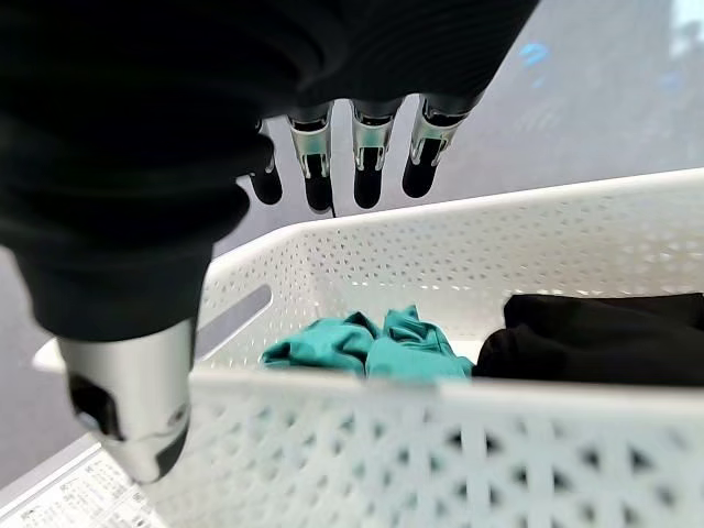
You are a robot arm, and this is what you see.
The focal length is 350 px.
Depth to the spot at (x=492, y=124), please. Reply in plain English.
The camera is 44.1 cm from the spot at (x=492, y=124).
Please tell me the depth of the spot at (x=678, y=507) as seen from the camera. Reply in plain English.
It's about 9.0 cm away.
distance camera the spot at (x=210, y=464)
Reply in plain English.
Approximately 14.7 cm.
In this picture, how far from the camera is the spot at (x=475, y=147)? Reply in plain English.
About 45.6 cm from the camera.
